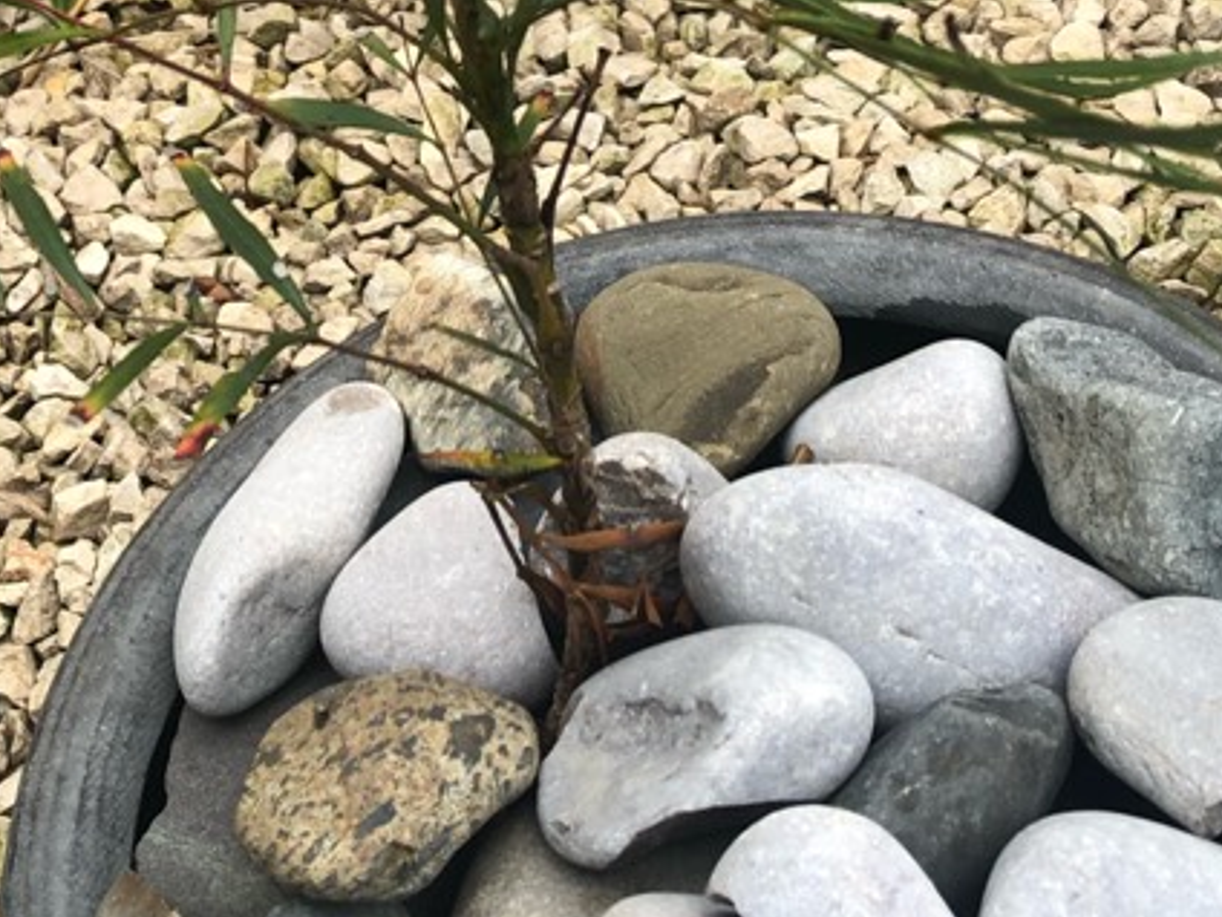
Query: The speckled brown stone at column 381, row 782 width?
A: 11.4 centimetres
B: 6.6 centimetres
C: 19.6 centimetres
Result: B
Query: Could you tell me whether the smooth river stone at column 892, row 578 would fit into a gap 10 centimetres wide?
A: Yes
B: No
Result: A
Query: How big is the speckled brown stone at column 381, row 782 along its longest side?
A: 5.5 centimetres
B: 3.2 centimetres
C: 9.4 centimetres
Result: C
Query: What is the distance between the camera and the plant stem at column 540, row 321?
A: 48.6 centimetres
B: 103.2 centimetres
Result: B
